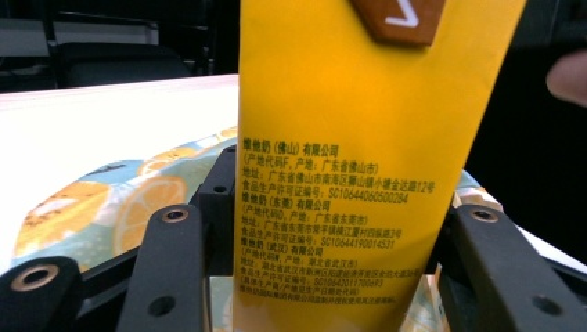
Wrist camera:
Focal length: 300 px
Operator: What's the camera's distance to the carton near (346, 172)? A rough figure will do. Reply in plain English.
Robot: Roughly 64 millimetres from the viewpoint.
